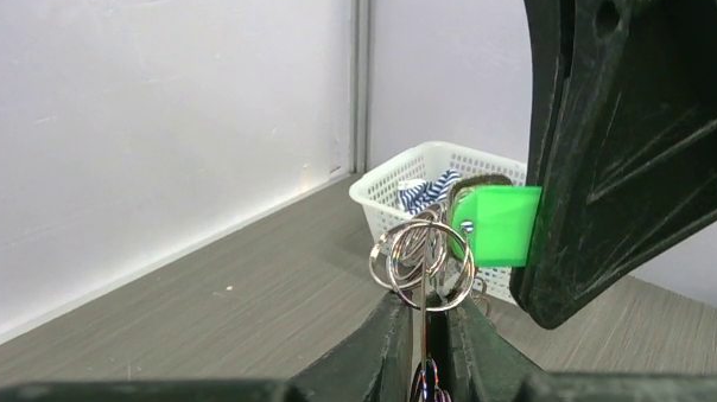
**Which one's further back, the basket or the green key?
1. the green key
2. the basket**
2

**Quick check: width of the green key in mm?**
22 millimeters

**How far apart are the basket at (423, 161) and the green key at (493, 215) in real space, point to point?
1. 744 millimeters
2. 1298 millimeters**
1

